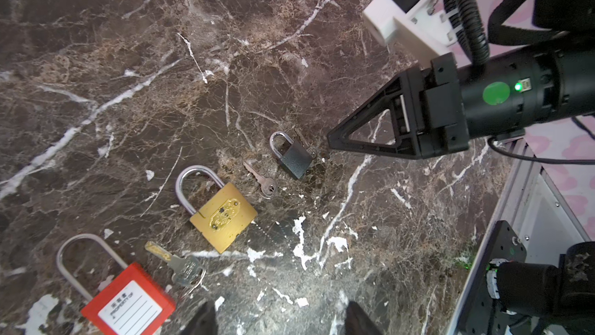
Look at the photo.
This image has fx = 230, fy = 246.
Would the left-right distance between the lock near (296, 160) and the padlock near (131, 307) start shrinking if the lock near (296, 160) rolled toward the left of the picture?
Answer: yes
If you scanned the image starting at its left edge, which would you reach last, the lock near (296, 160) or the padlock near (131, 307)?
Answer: the lock
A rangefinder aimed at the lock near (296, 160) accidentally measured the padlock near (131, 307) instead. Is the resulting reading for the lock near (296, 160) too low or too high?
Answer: too low
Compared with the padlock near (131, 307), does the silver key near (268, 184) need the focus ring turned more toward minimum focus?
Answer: no
